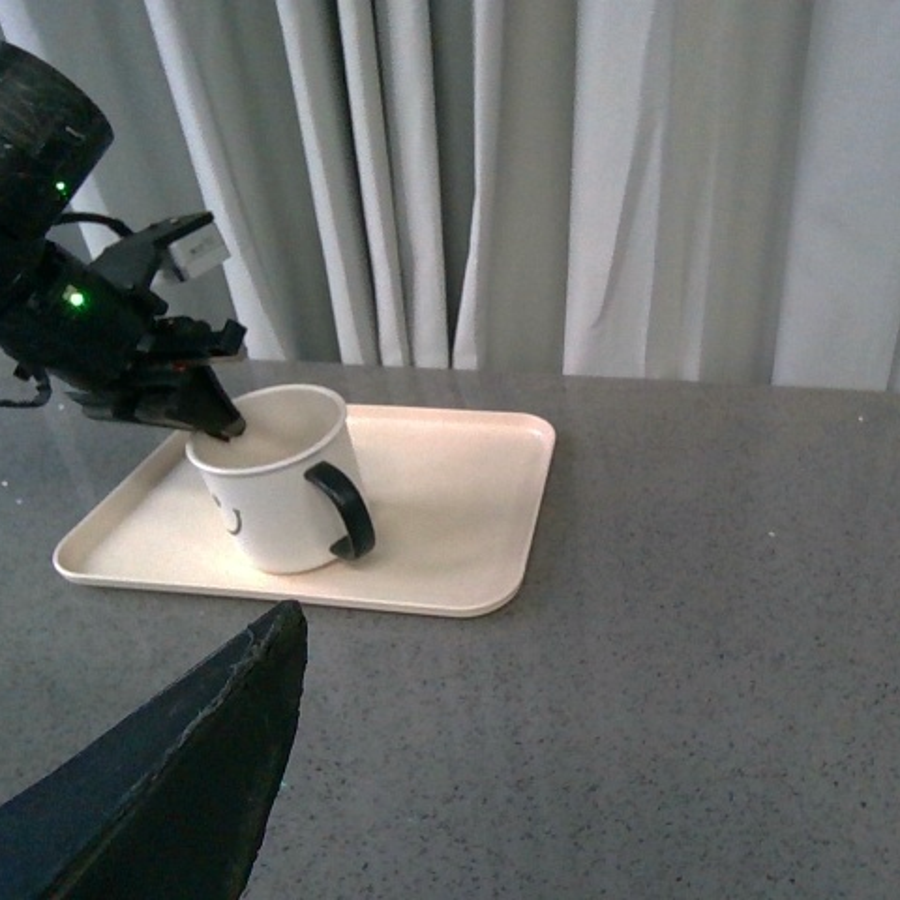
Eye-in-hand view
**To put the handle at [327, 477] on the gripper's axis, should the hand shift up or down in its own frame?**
In the gripper frame, pointing straight at the handle at [327, 477] requires the gripper to move down.

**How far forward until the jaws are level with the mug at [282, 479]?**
Along where the gripper points, the separation between its tips and the mug at [282, 479] is 27.5 cm.

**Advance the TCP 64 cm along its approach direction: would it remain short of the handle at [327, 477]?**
no

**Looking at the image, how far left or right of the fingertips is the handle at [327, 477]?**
The sideways correction needed to align the end effector with the handle at [327, 477] is 13.7 cm left.

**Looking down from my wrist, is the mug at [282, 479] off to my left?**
yes

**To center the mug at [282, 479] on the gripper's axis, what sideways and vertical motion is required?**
To line the gripper up with the mug at [282, 479] in its own frame, it should move 16.0 cm left and 14.7 cm down.

